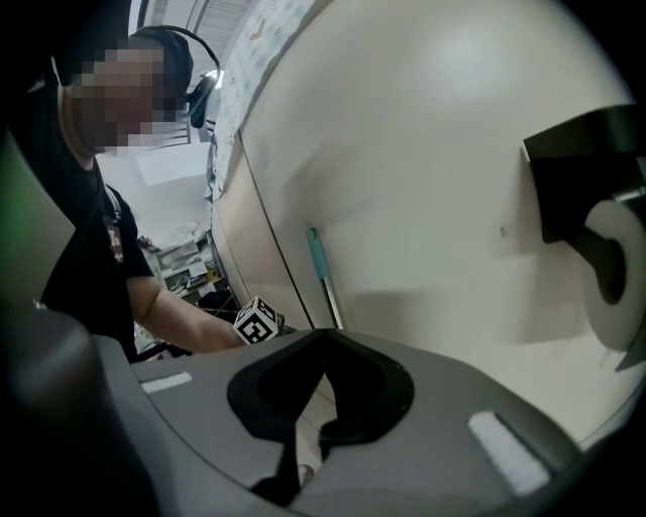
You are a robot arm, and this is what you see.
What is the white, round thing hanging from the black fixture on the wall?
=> It is a roll of paper, which looks like toilet paper.
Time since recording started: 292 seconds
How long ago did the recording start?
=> 292 seconds ago
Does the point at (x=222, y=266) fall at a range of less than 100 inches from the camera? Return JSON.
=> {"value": true}
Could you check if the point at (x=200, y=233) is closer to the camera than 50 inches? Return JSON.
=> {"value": false}
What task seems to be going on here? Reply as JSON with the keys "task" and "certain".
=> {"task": "unclear; a gripper is held near a wall with a roll of paper on a holder", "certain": false}
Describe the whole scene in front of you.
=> A person in a dark T-shirt and headphones stands on the left, with an arm reaching forward near a cube printed with a black-and-white pattern. On the right, a roll of paper hangs from a black holder on a pale wall, and a stick with a teal end stands near the middle. Black gripper jaws are at the bottom, and the background on the left is cluttered.
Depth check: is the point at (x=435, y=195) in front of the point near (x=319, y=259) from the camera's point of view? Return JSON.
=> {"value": true}
